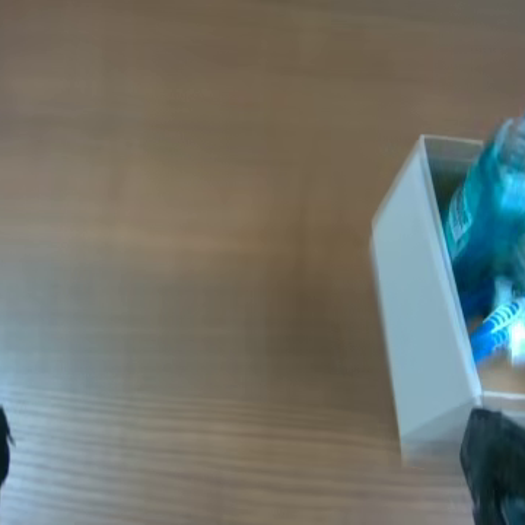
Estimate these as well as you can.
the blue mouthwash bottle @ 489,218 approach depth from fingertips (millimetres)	204
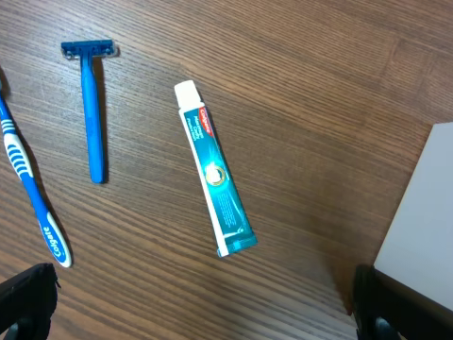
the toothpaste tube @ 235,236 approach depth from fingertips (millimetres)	133
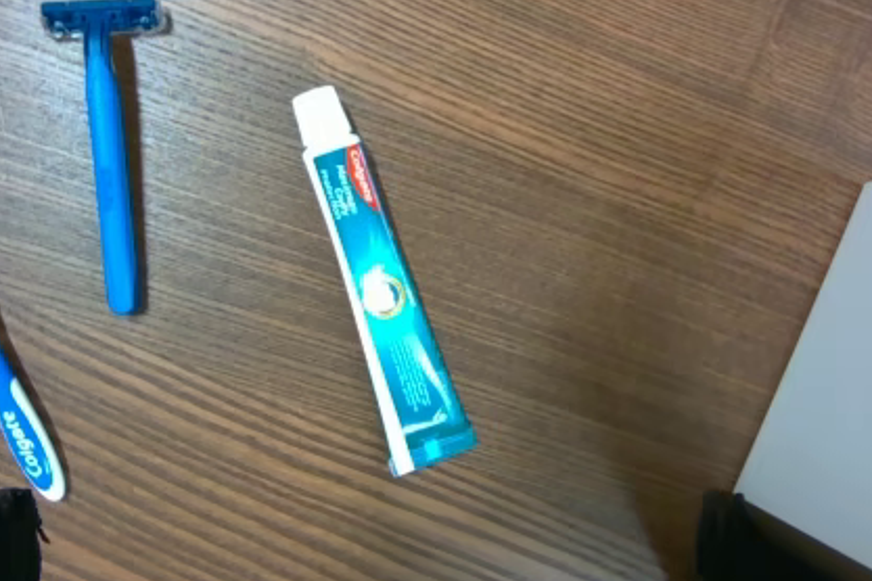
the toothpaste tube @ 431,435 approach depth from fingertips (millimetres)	133
